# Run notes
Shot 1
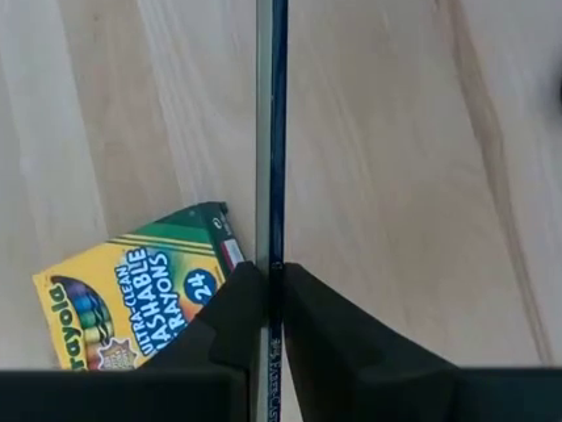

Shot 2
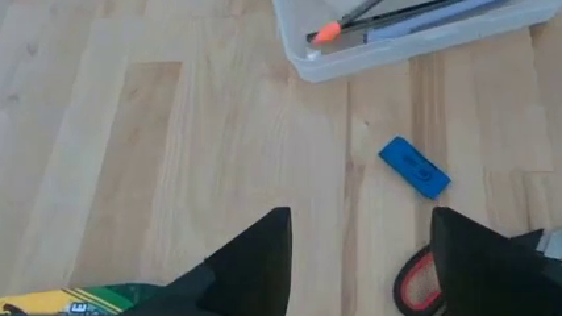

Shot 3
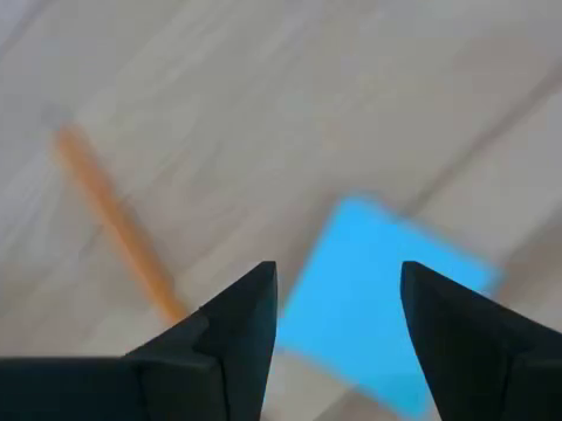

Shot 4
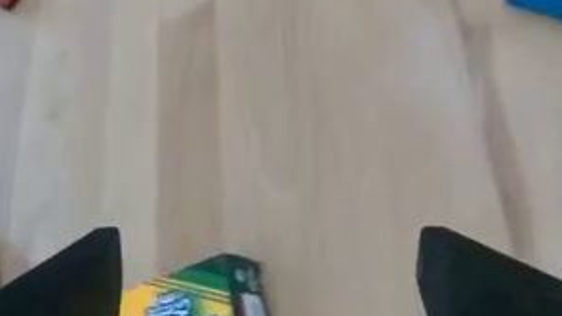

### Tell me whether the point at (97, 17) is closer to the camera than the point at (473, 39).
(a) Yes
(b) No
b

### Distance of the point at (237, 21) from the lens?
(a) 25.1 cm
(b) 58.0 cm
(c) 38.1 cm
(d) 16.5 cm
c

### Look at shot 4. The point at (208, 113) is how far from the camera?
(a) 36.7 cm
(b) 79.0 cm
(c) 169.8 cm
a

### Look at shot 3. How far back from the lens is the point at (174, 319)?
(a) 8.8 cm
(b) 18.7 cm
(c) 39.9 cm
b

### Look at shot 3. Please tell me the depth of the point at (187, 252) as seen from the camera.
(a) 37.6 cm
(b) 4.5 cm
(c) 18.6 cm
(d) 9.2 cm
c

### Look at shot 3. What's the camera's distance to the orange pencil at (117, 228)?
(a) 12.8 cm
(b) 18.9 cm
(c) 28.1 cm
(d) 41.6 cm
b

